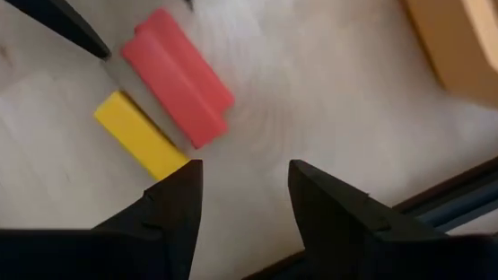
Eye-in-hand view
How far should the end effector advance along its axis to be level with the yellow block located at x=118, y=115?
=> About 7.4 centimeters, forward only.
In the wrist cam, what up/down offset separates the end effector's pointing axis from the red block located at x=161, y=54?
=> Offset is 3.2 centimeters up.
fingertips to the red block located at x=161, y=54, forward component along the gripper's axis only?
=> 7.7 centimeters ahead.
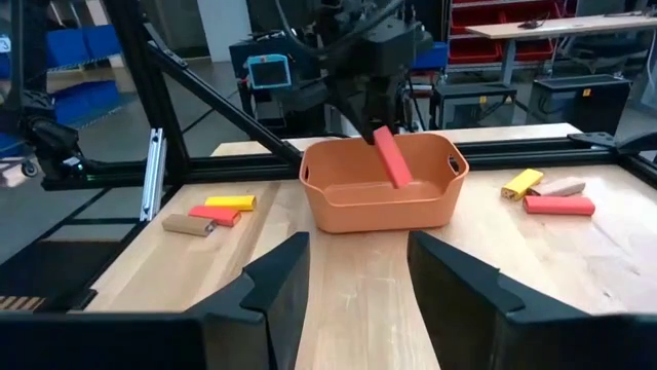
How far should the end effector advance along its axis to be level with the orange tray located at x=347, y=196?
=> About 36.4 centimeters, forward only.
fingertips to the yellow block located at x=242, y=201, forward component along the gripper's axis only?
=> 36.0 centimeters ahead.
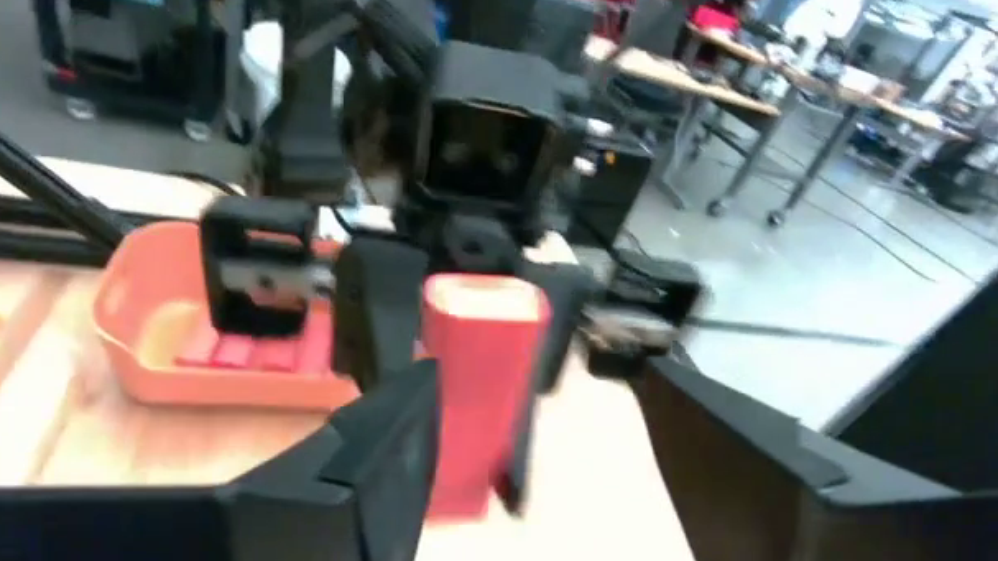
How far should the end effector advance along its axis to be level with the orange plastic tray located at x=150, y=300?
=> About 30.6 centimeters, forward only.
